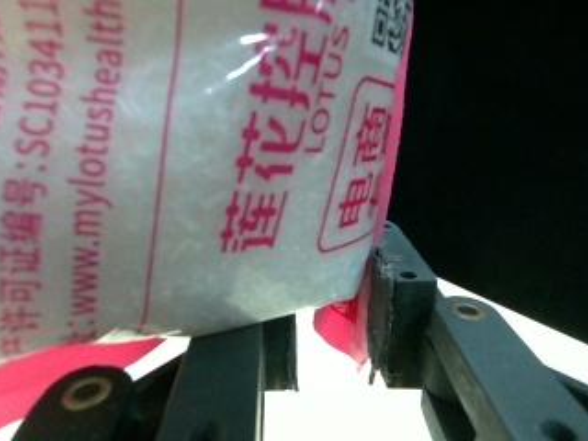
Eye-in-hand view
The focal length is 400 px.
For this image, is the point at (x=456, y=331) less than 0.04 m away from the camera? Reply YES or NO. NO.
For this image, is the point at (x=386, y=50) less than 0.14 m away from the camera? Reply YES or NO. YES.
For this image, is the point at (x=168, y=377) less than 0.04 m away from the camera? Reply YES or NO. NO.
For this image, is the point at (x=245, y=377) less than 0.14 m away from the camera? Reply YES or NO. YES.
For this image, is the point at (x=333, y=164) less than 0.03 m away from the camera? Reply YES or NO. NO.
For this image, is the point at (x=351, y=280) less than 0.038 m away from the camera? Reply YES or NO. NO.
